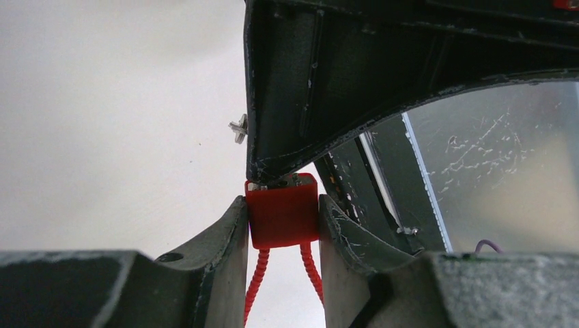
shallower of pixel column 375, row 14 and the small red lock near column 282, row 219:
pixel column 375, row 14
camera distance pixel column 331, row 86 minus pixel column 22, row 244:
-20.2 cm
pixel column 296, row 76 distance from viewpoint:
9.7 cm
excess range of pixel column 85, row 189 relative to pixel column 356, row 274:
24.6 cm
